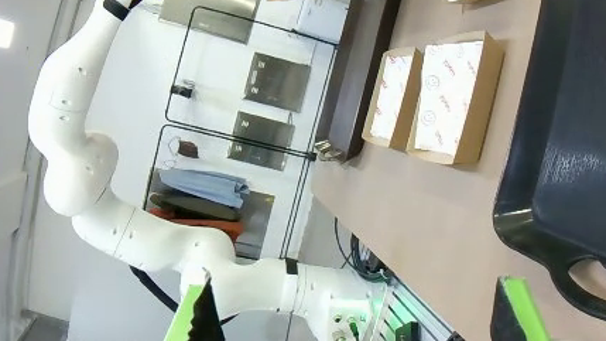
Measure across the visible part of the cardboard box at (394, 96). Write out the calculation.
True size ~ 14.5 cm
Edge pixels: (382, 146), (407, 49)
Size in pixels = sqrt((407 - 382)**2 + (146 - 49)**2) = 100 px
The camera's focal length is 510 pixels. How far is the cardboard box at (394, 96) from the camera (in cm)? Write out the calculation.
Distance = focal length * true size / size in pixels = 510 * 14.5 / 100 = 74.0 cm
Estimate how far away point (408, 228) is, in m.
0.631
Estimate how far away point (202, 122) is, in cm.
403.2
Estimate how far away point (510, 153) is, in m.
0.413
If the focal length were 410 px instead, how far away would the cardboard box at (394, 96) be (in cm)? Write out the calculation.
Distance = focal length * true size / size in pixels = 410 * 14.5 / 100 = 59.5 cm
